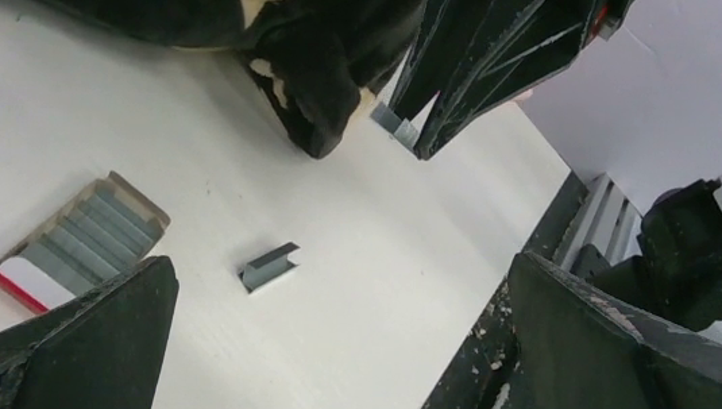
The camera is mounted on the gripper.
Prompt: What's the distance from my viewpoint to the surface at (104, 222)?
Response: about 26.7 cm

Prompt: Report the depth value at the surface at (467, 184).
Response: about 52.2 cm

Prompt: Along the viewing direction, how far away is the surface at (267, 208)?
Response: about 34.8 cm

Prompt: which is nearer, the surface at (373, 0) or the surface at (398, 128)
Response: the surface at (398, 128)

Prompt: Given the surface at (284, 74) and the surface at (119, 112), return the one closer to the camera.
Response: the surface at (119, 112)

